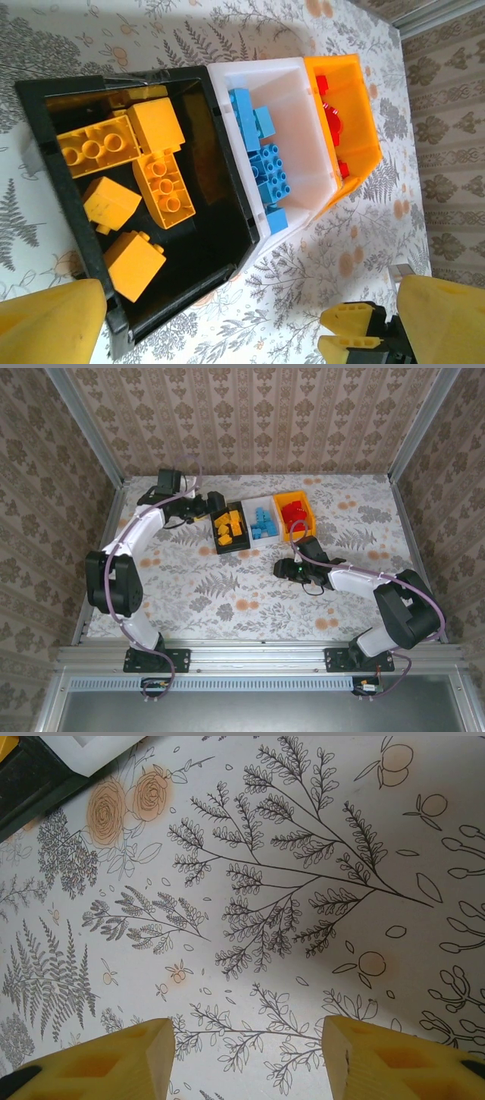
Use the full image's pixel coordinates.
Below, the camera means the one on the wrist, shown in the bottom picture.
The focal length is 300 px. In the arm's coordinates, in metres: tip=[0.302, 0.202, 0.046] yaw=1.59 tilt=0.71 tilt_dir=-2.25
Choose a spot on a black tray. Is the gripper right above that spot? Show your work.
Black tray: pixel (30, 781)
Where the gripper would land: (292, 1004)
Gap right in the picture: about -0.130 m
Gap up in the picture: about 0.110 m
Picture right, in the arm's axes = (cos(yaw), sin(yaw)) = (cos(1.59), sin(1.59)) = (-0.019, 1.000)
Picture up, in the arm's axes = (-sin(yaw), cos(yaw)) = (-1.000, -0.019)
Move = gap right * picture right + gap up * picture up = -0.130 * (-0.019, 1.000) + 0.110 * (-1.000, -0.019) = (-0.108, -0.132) m
New position = tip + move = (0.302, 0.202) + (-0.108, -0.132) = (0.194, 0.070) m
Distance to move = sqrt((-0.108)^2 + (-0.132)^2) = 0.171 m
Lined up (within 0.02 m)? 0.171 >= 0.02, so no
